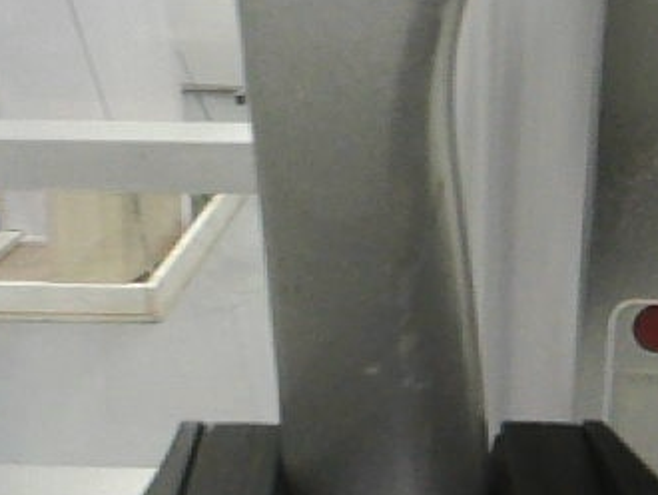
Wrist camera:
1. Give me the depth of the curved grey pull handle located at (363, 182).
The camera sees the curved grey pull handle located at (363, 182) at a depth of 8.8 centimeters.
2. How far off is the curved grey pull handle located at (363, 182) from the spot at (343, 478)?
A string stretched from the spot at (343, 478) to the curved grey pull handle located at (363, 182) would measure 3.0 centimeters.
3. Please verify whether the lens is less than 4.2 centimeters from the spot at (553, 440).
nope
